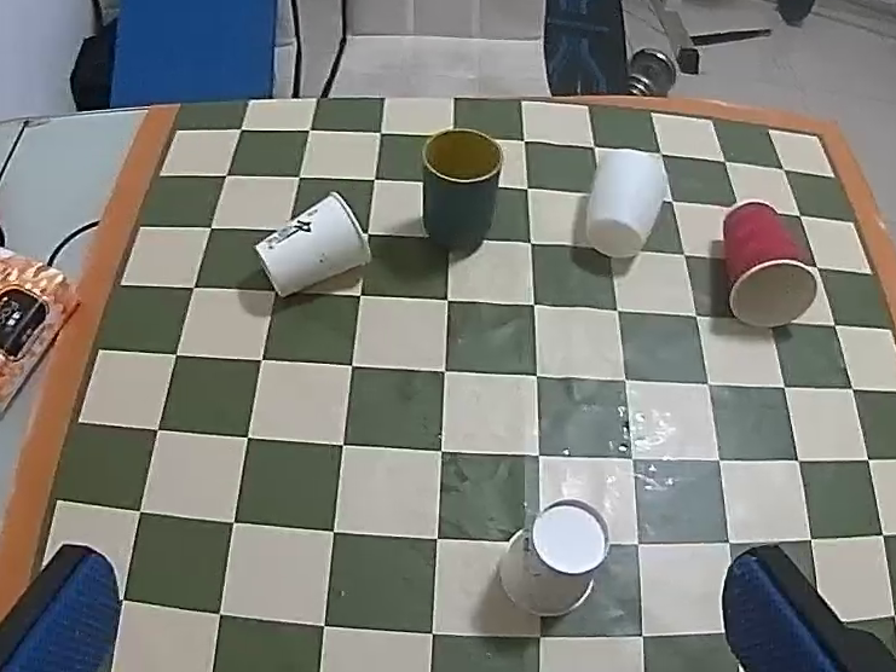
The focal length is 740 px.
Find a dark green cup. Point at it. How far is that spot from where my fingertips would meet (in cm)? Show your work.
Where the fingertips would meet: pixel (414, 521), depth ≈ 13.1 cm
Dark green cup: pixel (461, 191), depth ≈ 65.6 cm
Ahead = object depth - fingertip depth = 65.6 - 13.1 = 52.5 cm
Right of the fingertips ≈ 4.1 cm
Down from the fingertips ≈ -15.7 cm
Distance = √(ahead² + right² + down²) = √(52.5² + 4.1² + (-15.7)²) = 55.0 cm
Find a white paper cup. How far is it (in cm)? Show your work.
Location: (312, 243)
Edge pixels: (268, 279), (359, 224)
Size in pixels = √((359 - 268)² + (279 - 224)²) = 106 px
Actual size ≈ 9.6 cm
Depth = focal length · actual size / size in pixels = 740 · 9.6 / 106 = 67.0 cm
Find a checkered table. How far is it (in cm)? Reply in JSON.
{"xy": [292, 409], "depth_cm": 63.5}
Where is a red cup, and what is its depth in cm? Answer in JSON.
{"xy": [766, 264], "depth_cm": 63.2}
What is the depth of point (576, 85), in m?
1.829
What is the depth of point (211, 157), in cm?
80.8
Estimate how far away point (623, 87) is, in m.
1.832
